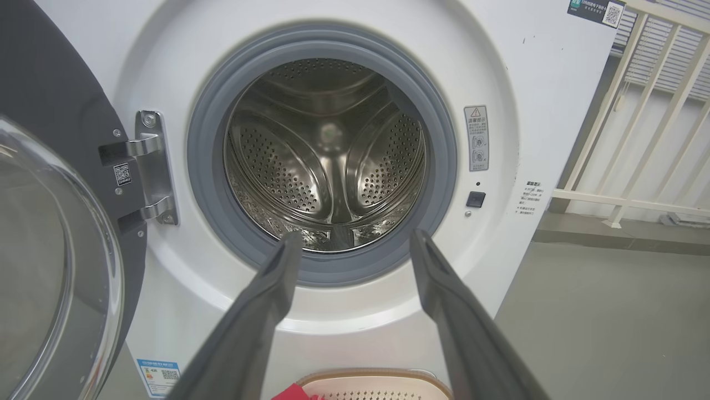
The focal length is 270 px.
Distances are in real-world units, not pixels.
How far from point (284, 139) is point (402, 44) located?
0.448 meters

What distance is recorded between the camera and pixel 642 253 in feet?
4.565

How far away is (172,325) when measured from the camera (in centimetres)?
40.3

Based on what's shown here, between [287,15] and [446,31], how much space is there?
0.539 ft

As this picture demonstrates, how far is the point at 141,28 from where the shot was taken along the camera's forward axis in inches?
9.51

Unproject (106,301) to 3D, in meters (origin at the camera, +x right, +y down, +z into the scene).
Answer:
(-0.194, 0.067, 0.199)

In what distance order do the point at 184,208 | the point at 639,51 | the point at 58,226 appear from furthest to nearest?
the point at 639,51 > the point at 184,208 > the point at 58,226

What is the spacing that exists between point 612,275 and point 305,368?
139.2 centimetres

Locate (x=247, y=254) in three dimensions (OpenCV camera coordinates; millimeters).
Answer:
(-156, 55, 380)

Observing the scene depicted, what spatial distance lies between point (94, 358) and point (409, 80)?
0.379 meters

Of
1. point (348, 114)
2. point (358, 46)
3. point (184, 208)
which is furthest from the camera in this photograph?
point (348, 114)

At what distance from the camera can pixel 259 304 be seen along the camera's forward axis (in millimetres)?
74

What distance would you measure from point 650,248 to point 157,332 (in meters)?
2.176

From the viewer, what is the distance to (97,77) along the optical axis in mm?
255

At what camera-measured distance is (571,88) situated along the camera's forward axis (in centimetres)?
29.7

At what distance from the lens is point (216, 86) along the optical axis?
0.931ft

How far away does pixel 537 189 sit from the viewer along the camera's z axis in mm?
349

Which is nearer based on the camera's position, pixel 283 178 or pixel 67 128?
pixel 67 128

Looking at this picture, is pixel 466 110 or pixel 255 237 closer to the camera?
pixel 466 110

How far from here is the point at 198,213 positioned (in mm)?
348

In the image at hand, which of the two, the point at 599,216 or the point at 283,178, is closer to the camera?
the point at 283,178

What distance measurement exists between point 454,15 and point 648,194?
194.8cm

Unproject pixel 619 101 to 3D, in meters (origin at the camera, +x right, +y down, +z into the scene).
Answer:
(1.329, -0.583, 1.308)
